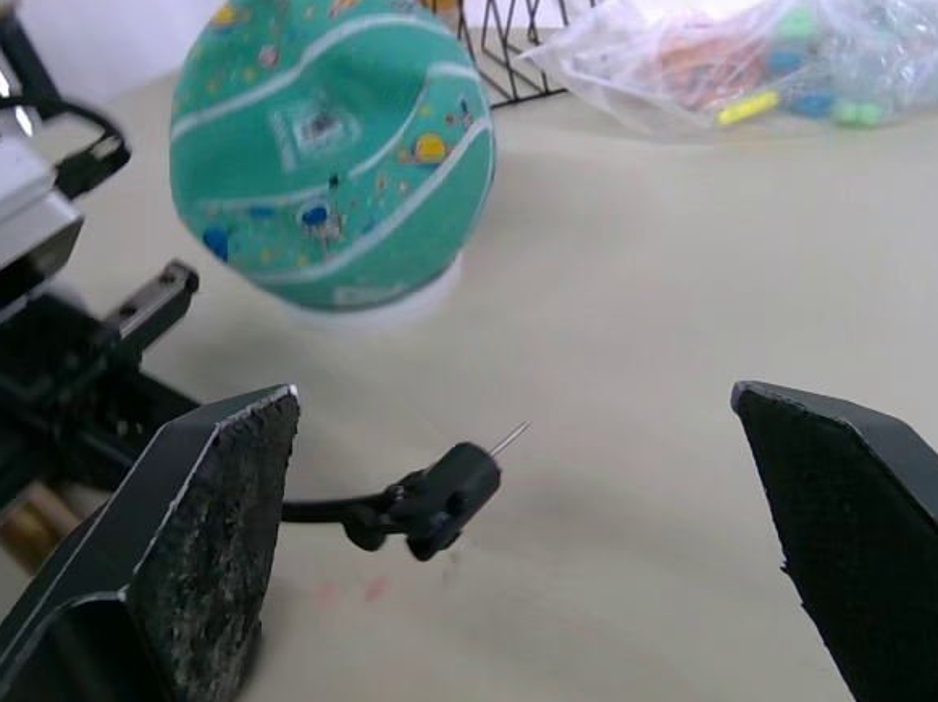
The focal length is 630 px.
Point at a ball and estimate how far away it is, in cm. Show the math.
Location: (335, 136)
Edge pixels: (171, 146), (494, 146)
Apparent size = 494 - 171 = 323 px
Physical size ≈ 15.2 cm
Distance = focal length * physical size / apparent size = 630 * 15.2 / 323 = 29.6 cm
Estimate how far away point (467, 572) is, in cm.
22.3
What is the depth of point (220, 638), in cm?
7.0
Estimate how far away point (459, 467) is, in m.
0.173
